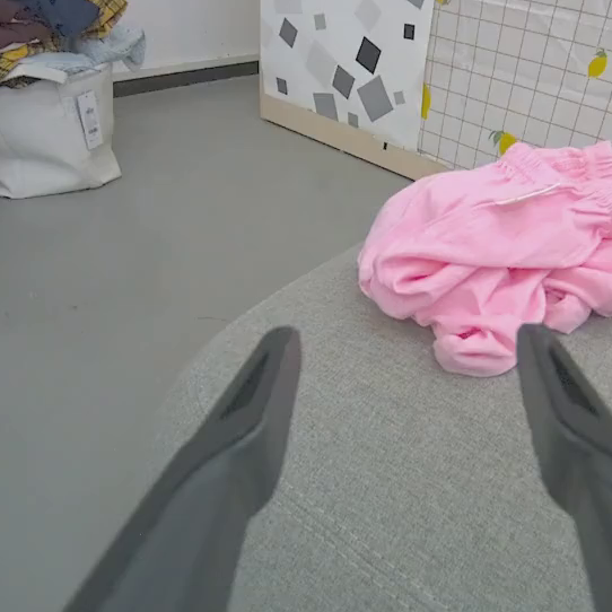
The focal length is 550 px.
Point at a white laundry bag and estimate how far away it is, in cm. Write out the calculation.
Pixel: (24, 139)
Edges: (19, 88), (40, 196)
Apparent size = √((40 - 19)² + (196 - 88)²) = 110 px
Physical size ≈ 21.6 cm
Depth = focal length × physical size / apparent size = 550 × 21.6 / 110 = 108.0 cm
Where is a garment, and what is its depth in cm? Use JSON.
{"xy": [510, 243], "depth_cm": 29.7}
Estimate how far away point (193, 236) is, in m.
1.09
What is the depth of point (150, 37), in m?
1.67
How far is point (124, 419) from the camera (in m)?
0.72
